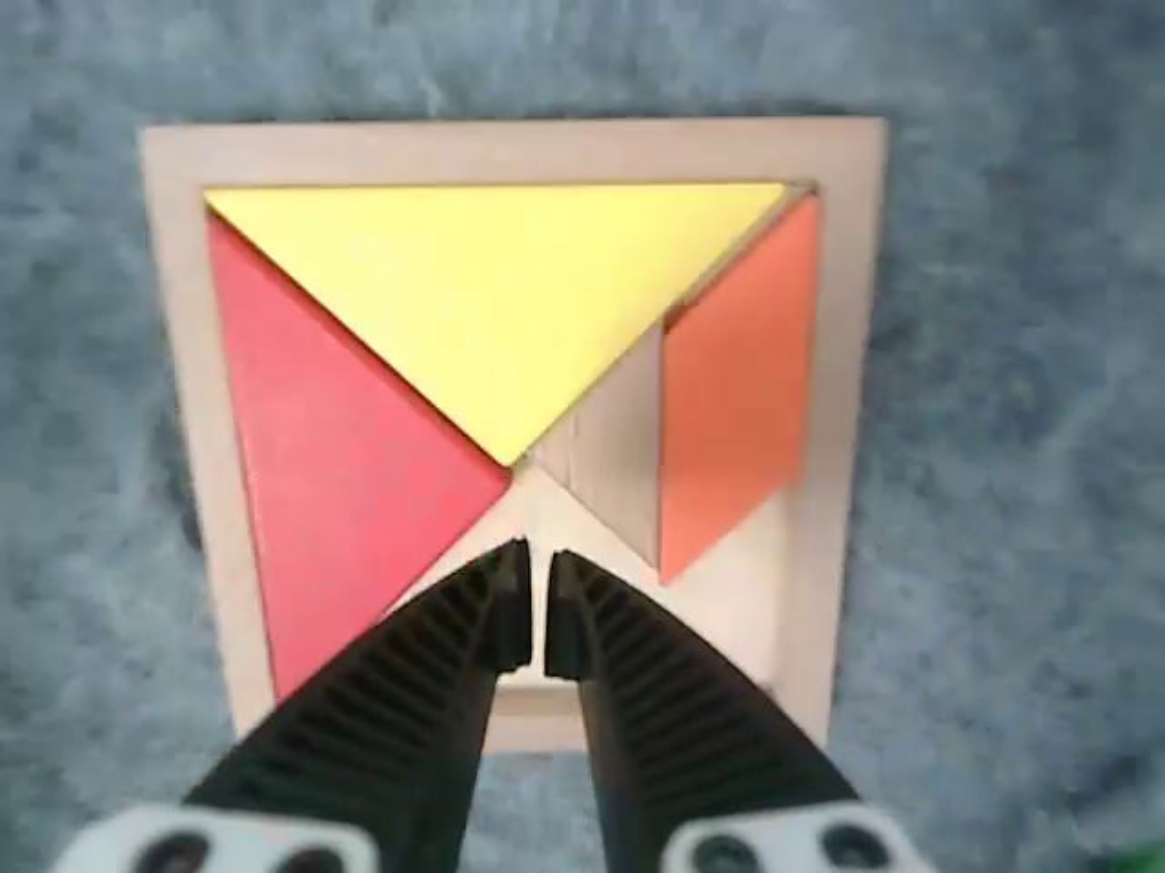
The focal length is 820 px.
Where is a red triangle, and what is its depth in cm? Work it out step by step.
Location: (337, 481)
Edges: (243, 457), (452, 426)
Size in pixels = sqrt((452 - 243)^2 + (457 - 426)^2) = 211 px
Actual size ≈ 4.0 cm
Distance from the camera = focal length * actual size / size in pixels = 820 * 4.0 / 211 = 15.5 cm
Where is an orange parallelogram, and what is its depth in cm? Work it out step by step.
Location: (738, 402)
Edges: (661, 384), (808, 393)
Size in pixels = sqrt((808 - 661)^2 + (393 - 384)^2) = 147 px
Actual size ≈ 2.6 cm
Distance from the camera = focal length * actual size / size in pixels = 820 * 2.6 / 147 = 14.5 cm
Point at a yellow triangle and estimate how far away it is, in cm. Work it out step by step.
Location: (501, 293)
Edges: (503, 187), (506, 465)
Size in pixels = sqrt((506 - 503)^2 + (465 - 187)^2) = 278 px
Actual size ≈ 4.9 cm
Distance from the camera = focal length * actual size / size in pixels = 820 * 4.9 / 278 = 14.5 cm
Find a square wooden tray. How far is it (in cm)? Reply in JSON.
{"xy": [512, 150], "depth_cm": 14.1}
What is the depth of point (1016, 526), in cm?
16.2
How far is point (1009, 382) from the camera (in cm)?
15.4
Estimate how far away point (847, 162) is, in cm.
14.1
